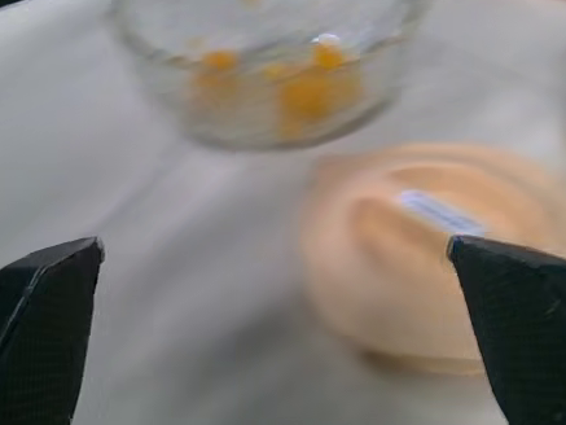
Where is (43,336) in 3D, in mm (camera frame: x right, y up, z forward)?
(-34, -18, 68)

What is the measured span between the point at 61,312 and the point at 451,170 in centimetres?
23.9

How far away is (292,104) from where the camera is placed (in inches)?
12.37

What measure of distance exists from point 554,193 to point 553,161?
0.096ft

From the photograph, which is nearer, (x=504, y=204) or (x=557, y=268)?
(x=557, y=268)

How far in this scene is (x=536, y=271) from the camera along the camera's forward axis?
79 millimetres

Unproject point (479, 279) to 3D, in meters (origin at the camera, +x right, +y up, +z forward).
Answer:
(0.036, -0.012, 0.097)

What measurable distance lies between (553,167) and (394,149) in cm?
8.1

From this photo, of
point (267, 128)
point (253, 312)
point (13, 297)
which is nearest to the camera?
point (13, 297)

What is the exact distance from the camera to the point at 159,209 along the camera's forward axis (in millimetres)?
280

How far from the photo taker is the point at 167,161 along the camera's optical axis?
12.13 inches

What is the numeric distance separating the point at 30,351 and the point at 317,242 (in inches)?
7.51

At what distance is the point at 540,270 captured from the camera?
7.9 centimetres

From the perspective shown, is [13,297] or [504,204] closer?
[13,297]

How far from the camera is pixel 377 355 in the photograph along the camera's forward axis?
206 mm

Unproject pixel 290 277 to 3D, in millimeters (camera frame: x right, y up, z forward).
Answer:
(3, -30, 237)

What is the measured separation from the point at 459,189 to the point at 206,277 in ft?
0.441

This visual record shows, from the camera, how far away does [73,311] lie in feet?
0.262

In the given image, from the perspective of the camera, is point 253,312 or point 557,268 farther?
point 253,312

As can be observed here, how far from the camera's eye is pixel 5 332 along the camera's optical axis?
0.200ft

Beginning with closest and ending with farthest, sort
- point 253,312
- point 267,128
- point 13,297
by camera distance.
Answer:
point 13,297
point 253,312
point 267,128

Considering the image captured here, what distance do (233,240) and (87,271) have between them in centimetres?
16.9

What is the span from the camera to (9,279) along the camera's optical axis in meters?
0.070
